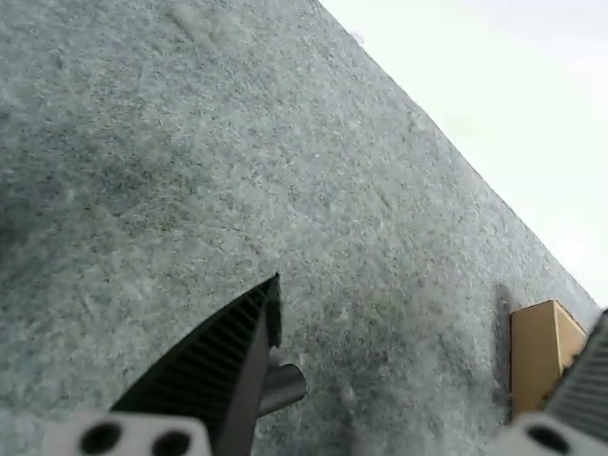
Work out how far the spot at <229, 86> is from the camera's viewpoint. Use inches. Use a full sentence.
The spot at <229, 86> lies at roughly 10.8 inches from the camera.

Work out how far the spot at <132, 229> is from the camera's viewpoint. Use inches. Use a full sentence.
The spot at <132, 229> lies at roughly 7.5 inches from the camera.

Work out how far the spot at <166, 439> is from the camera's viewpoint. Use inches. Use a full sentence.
The spot at <166, 439> lies at roughly 2.9 inches from the camera.

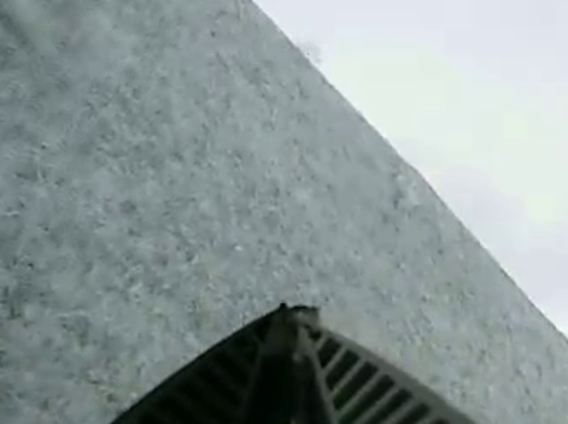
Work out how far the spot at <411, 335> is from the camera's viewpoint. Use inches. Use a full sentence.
The spot at <411, 335> lies at roughly 15.2 inches from the camera.

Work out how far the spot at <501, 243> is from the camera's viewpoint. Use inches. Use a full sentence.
The spot at <501, 243> lies at roughly 20.3 inches from the camera.

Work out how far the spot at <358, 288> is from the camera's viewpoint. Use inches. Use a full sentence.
The spot at <358, 288> lies at roughly 14.7 inches from the camera.

